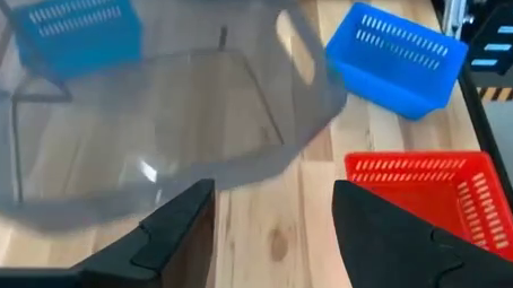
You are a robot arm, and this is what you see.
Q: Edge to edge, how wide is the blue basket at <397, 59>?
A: 16.5 cm
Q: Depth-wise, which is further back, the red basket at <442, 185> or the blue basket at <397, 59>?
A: the blue basket
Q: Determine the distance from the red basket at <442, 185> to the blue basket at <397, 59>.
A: 19.5 cm
